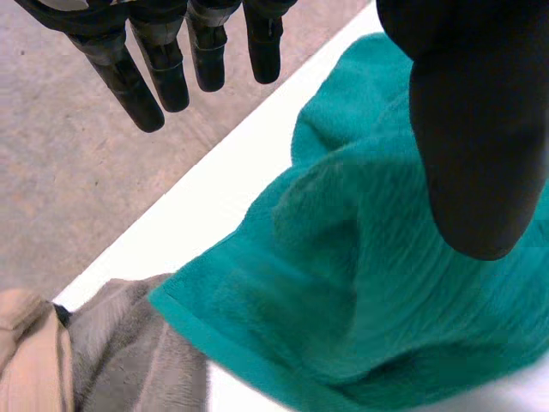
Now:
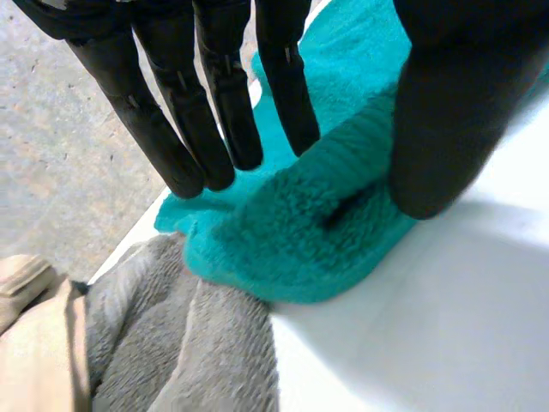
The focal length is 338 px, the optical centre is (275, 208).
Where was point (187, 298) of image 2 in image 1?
[151, 344]
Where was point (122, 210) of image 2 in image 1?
[100, 230]
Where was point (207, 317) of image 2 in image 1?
[166, 368]
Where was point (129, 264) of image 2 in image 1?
[109, 306]
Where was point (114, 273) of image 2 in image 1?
[94, 311]
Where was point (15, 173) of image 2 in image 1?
[6, 190]
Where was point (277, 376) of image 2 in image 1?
out of view
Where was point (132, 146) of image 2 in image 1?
[117, 175]
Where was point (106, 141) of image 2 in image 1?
[93, 168]
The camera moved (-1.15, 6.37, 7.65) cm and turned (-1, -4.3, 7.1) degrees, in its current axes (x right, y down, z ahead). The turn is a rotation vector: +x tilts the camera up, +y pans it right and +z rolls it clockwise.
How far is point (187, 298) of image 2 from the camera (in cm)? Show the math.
Same point in image 1: (151, 344)
Lens distortion: small
Corrected for the turn = (151, 344) rotated by (1, 4.3, -7.1) degrees = (196, 347)
Disparity in y = 347 − 298 = 49 px
Pixels from centre = 347 − 208 = 139 px
Depth = (focal length × move down − pixels from centre × move ahead) / disparity = (338 × 6.37 − 139 × 7.65) / 49 = (2153.06 − 1063.35) / 49 = 1089.71 / 49 = 22.2 cm
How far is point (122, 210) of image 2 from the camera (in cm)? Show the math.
Same point in image 1: (100, 230)
Lens distortion: small
Corrected for the turn = (100, 230) rotated by (1, 4.3, -7.1) degrees = (135, 243)
Disparity in y = 243 − 210 = 33 px
Pixels from centre = 243 − 208 = 35 px
Depth = (focal length × move down − pixels from centre × move ahead) / disparity = (338 × 6.37 − 35 × 7.65) / 33 = (2153.06 − 267.75) / 33 = 1885.31 / 33 = 57.1 cm
